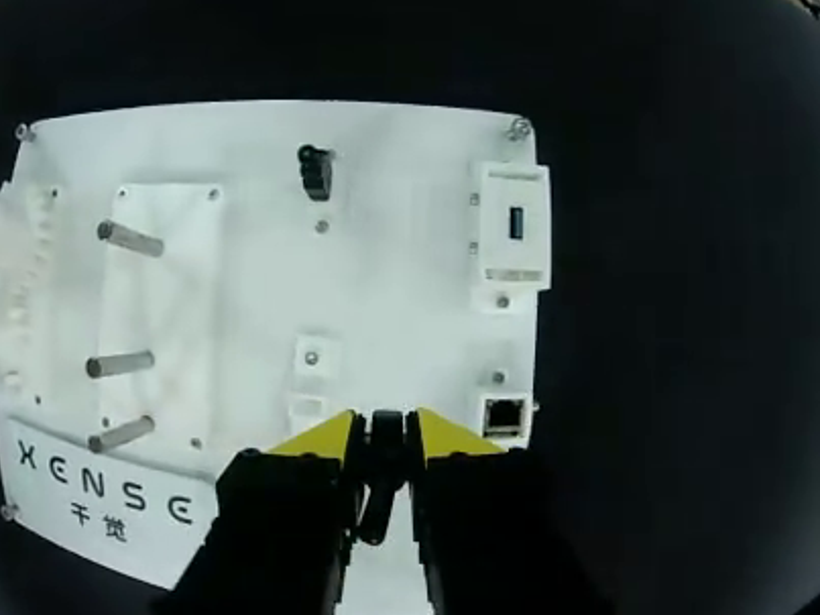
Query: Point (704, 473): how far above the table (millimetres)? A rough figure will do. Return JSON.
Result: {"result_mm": 0}
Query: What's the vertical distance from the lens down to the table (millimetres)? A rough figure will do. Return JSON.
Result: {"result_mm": 181}
